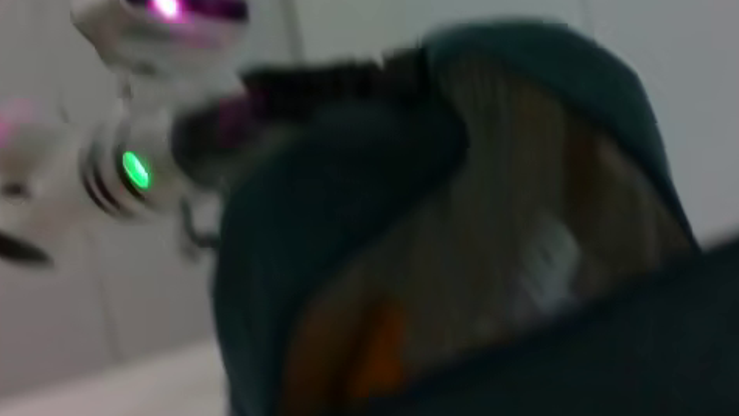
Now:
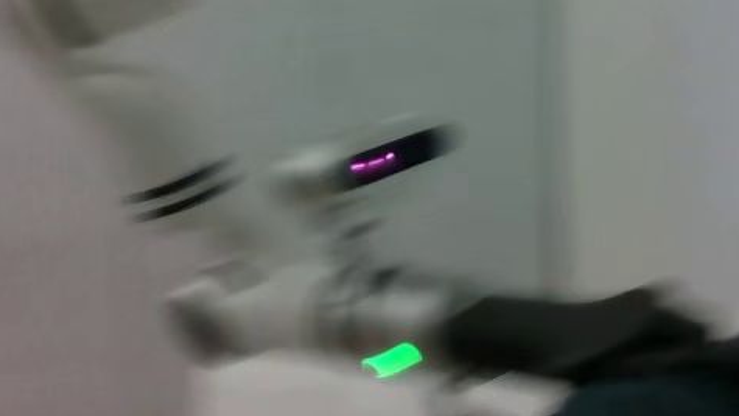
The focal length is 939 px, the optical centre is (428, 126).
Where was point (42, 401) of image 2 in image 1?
out of view
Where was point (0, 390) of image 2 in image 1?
out of view
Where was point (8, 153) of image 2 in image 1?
out of view
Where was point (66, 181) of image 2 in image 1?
out of view
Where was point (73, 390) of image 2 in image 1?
out of view
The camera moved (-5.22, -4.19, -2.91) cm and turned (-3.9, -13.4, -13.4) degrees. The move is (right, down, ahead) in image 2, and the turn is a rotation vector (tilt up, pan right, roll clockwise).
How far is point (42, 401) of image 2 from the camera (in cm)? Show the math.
Match in image 1: out of view, so can't triangulate
Estimated depth: about 166.5 cm
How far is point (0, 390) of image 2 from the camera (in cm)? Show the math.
Match in image 1: out of view, so can't triangulate
Estimated depth: about 166.0 cm
